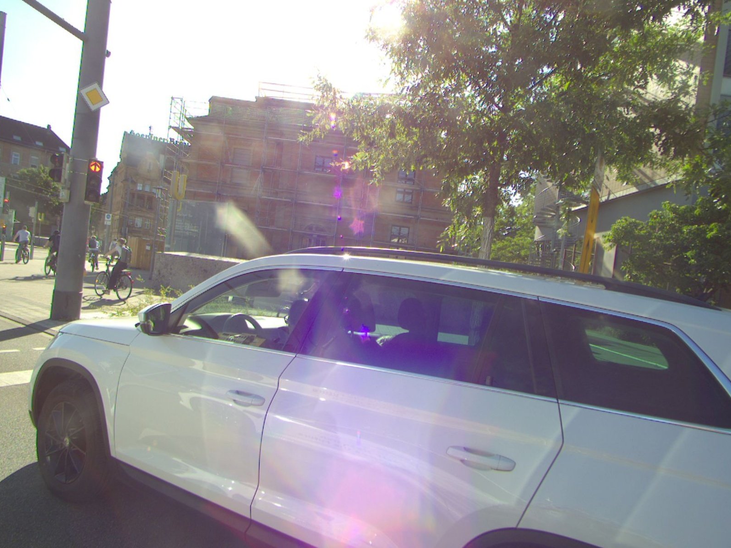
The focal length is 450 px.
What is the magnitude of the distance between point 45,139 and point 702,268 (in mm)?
93950

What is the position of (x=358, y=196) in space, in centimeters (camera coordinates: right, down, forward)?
(-53, -537, 3260)

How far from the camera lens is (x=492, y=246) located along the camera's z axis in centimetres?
483

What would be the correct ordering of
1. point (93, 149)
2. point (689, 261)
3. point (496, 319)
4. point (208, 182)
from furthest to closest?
1. point (208, 182)
2. point (689, 261)
3. point (93, 149)
4. point (496, 319)

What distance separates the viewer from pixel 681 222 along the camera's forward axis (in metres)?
20.4

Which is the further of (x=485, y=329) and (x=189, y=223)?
(x=189, y=223)

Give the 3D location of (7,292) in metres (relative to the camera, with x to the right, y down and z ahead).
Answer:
(-9.72, 0.49, 11.73)

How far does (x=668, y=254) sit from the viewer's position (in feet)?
66.4

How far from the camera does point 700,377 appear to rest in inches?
59.1

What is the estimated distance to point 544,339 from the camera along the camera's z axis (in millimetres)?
1690

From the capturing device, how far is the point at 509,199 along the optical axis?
17.9 ft

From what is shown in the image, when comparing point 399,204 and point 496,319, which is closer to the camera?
point 496,319

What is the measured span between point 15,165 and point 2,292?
274ft

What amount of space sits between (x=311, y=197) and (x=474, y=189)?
2813 centimetres

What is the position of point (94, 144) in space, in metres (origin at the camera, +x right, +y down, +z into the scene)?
(-5.43, -2.49, 8.82)

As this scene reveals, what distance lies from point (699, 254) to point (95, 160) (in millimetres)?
20747

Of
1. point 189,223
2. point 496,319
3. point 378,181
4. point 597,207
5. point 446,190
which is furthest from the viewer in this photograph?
point 189,223

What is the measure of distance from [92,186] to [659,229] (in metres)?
21.6

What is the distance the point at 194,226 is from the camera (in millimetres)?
24160

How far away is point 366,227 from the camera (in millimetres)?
33401

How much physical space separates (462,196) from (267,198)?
1081 inches

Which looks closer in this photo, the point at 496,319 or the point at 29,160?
the point at 496,319

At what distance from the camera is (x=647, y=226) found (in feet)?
71.6
